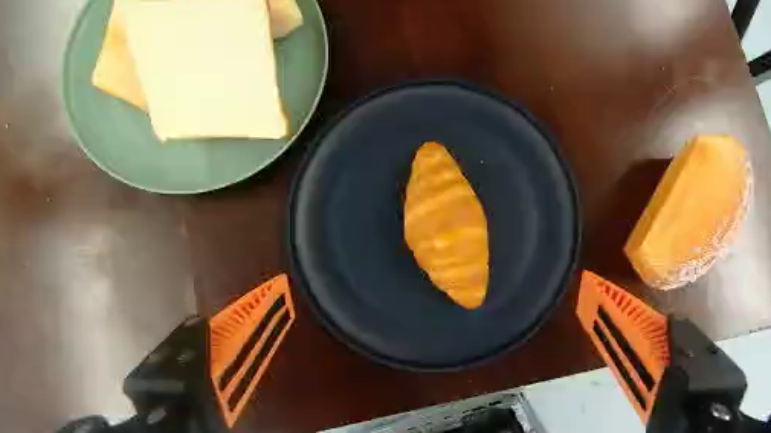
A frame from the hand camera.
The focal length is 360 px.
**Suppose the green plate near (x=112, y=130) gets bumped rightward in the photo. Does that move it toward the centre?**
yes

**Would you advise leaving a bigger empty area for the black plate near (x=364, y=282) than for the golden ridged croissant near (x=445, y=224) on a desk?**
yes

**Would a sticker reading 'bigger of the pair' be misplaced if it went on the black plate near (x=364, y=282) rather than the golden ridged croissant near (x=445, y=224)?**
no

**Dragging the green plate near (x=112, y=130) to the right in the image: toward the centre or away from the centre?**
toward the centre

